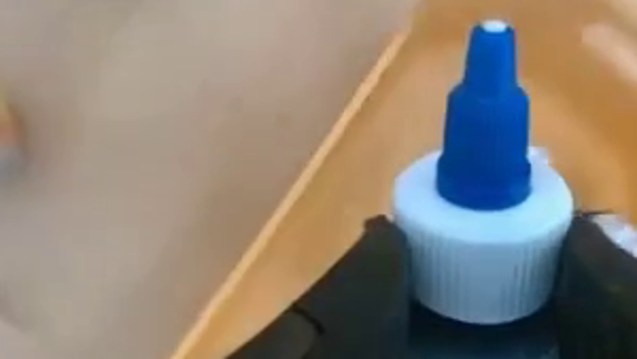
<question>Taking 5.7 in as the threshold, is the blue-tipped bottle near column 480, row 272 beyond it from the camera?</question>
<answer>No</answer>
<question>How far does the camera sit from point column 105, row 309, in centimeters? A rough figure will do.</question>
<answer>25 cm</answer>
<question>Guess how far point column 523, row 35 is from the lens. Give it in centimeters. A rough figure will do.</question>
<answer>23 cm</answer>
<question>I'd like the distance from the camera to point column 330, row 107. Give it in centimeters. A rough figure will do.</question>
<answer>26 cm</answer>
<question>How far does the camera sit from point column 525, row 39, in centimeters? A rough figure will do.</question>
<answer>24 cm</answer>
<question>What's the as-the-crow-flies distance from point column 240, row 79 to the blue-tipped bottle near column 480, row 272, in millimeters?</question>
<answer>174 mm</answer>
